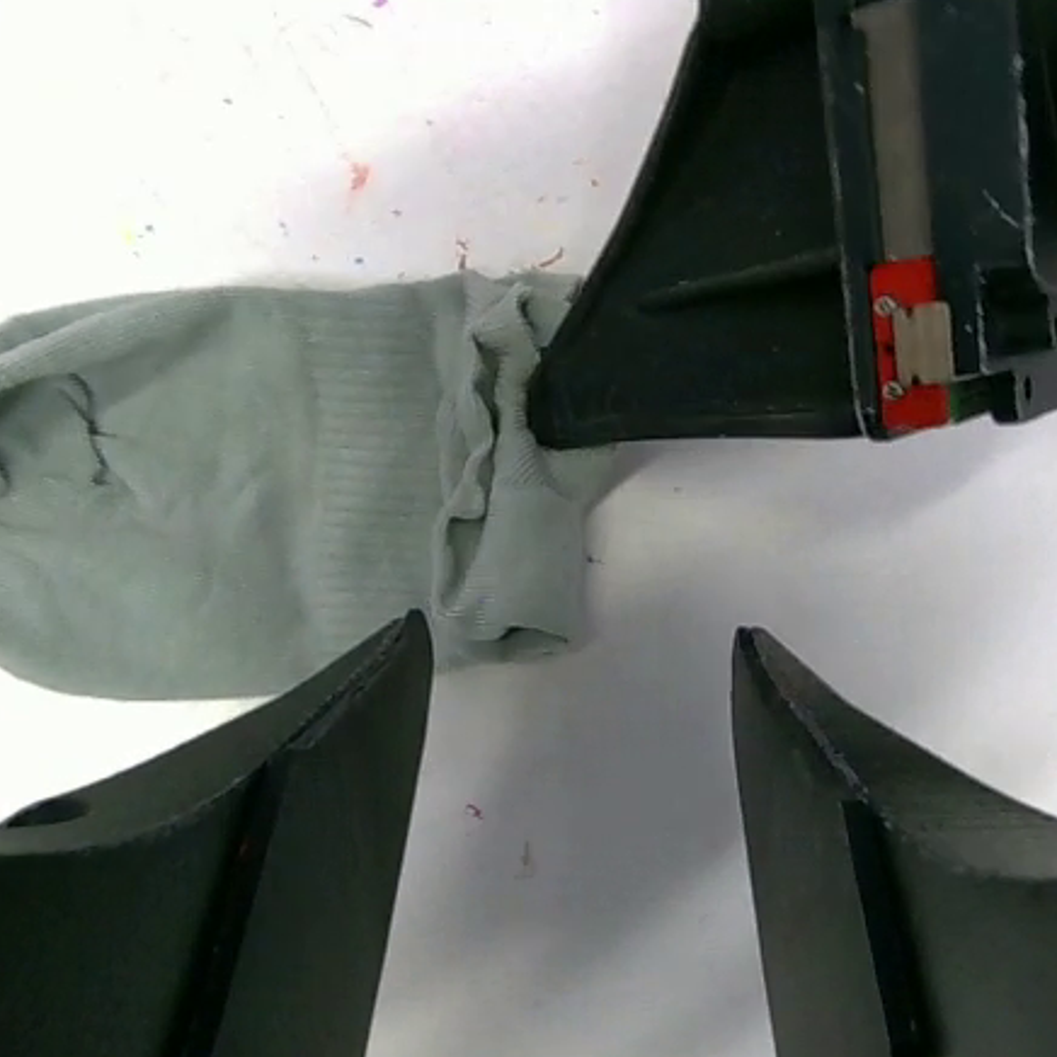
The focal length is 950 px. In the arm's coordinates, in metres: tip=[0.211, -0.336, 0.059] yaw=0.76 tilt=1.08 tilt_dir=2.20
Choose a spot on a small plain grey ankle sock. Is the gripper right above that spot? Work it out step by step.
Small plain grey ankle sock: pixel (170, 495)
Where the gripper would land: (533, 659)
Gap right in the picture ≈ -0.073 m
Gap up in the picture ≈ 0.029 m
Picture right, in the arm's axes = (cos(yaw), sin(yaw)) = (cos(0.76), sin(0.76)) = (0.725, 0.689)
Picture up, in the arm's axes = (-sin(yaw), cos(yaw)) = (-0.689, 0.725)
Move = gap right × picture right + gap up × picture up = -0.073 × (0.725, 0.689) + 0.029 × (-0.689, 0.725) = (-0.073, -0.029) m
New position = tip + move = (0.211, -0.336) + (-0.073, -0.029) = (0.138, -0.365) m
Length of the move = √((-0.073)² + (-0.029)²) = 0.079 m
Lined up (within 0.02 m)? 0.079 ≥ 0.02, so no
